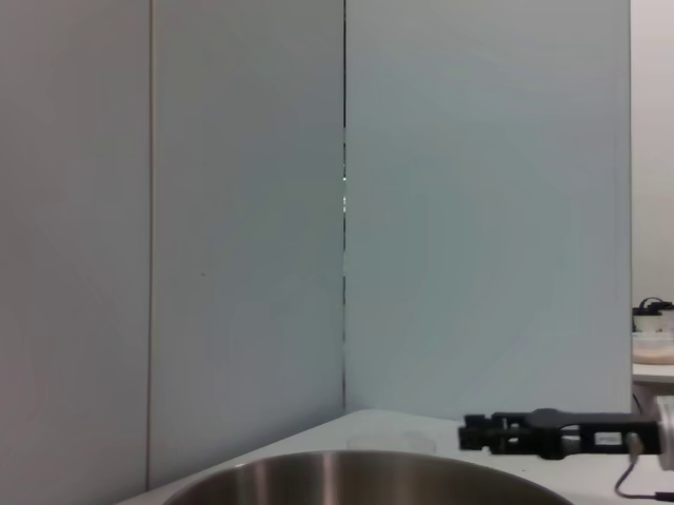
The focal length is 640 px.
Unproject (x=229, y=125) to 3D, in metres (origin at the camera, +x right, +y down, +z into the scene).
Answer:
(-0.115, -0.149, 0.735)

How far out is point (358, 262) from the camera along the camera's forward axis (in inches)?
37.76

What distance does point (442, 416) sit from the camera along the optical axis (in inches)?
35.24

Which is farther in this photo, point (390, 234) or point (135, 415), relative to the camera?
point (390, 234)

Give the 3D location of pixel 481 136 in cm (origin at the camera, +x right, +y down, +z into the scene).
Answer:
(20.5, -16.1, 86.8)

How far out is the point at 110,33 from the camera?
59.1cm

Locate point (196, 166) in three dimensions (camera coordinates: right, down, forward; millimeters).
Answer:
(-143, -95, 688)

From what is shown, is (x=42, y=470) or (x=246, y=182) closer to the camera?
(x=42, y=470)

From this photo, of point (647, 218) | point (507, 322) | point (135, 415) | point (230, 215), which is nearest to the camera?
point (135, 415)

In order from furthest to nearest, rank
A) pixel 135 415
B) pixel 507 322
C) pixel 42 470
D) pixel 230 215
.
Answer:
pixel 507 322 > pixel 230 215 > pixel 135 415 > pixel 42 470

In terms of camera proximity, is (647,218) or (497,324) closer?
(497,324)

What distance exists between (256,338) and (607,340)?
429mm

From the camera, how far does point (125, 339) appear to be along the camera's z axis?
606 millimetres

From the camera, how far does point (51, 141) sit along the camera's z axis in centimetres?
53.9

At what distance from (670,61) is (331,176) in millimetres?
2002

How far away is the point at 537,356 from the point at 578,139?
28.0 centimetres

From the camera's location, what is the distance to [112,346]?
0.593 m

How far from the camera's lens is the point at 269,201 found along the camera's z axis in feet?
2.624

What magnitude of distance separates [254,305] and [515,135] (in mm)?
406

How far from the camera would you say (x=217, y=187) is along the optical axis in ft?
2.353

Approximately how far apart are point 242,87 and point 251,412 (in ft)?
1.269

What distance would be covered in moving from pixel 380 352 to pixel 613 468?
353 millimetres

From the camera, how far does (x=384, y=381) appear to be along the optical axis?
0.938 m
